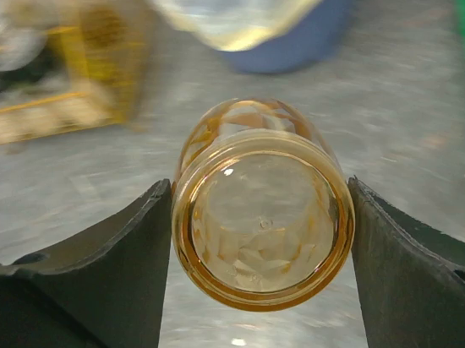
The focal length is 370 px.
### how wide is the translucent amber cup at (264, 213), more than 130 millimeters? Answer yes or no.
no

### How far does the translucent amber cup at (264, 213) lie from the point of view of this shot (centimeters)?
Somewhere near 12.8 centimeters.

